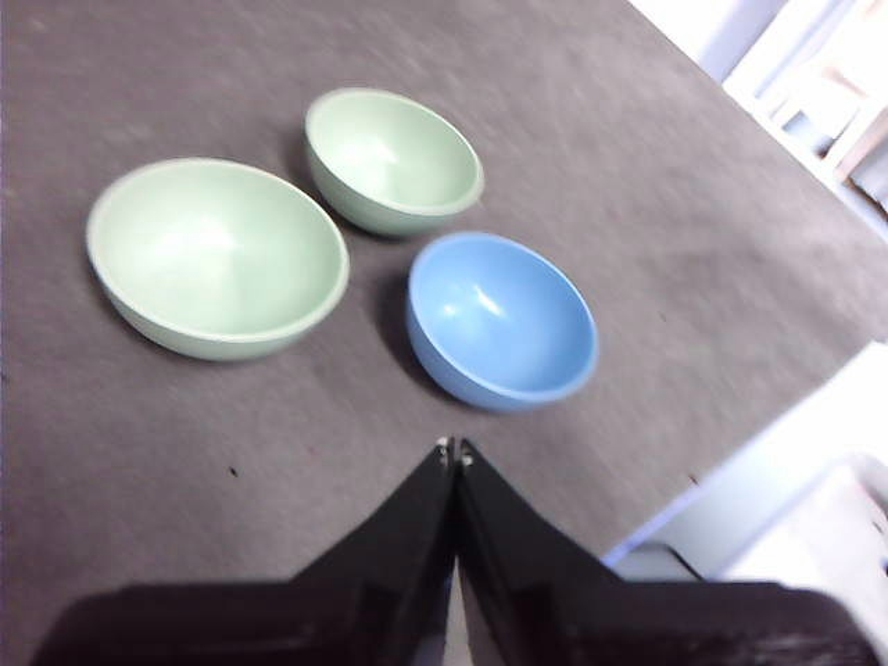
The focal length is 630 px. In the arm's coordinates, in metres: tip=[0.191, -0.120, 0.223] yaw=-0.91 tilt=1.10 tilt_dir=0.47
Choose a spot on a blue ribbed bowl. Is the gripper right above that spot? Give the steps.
Blue ribbed bowl: at (502, 319)
Spot straight below the gripper: below the picture
Offset right in the picture ≈ 0.120 m
Offset up in the picture ≈ 0.255 m
Picture right, in the arm's axes = (cos(yaw), sin(yaw)) = (cos(-0.91), sin(-0.91)) = (0.614, -0.790)
Picture up, in the arm's axes = (-sin(yaw), cos(yaw)) = (0.790, 0.614)
Move = offset right · picture right + offset up · picture up = 0.120 · (0.614, -0.790) + 0.255 · (0.790, 0.614) = (0.275, 0.062) m
New position = tip + move = (0.191, -0.120) + (0.275, 0.062) = (0.466, -0.058) m
Length of the move = √(0.275² + 0.062²) = 0.282 m
Lined up (within 0.02 m)? 0.282 ≥ 0.02, so no
